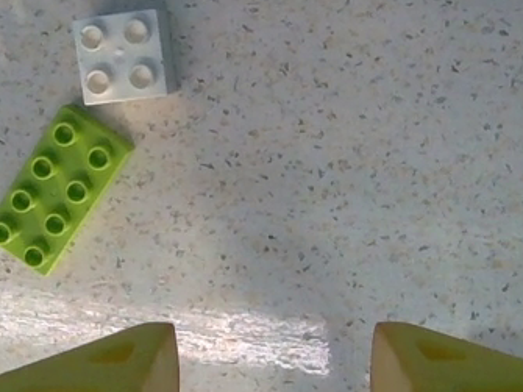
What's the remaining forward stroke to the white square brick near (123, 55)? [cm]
Approximately 14.1 cm.

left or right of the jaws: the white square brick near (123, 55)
Hmm, left.

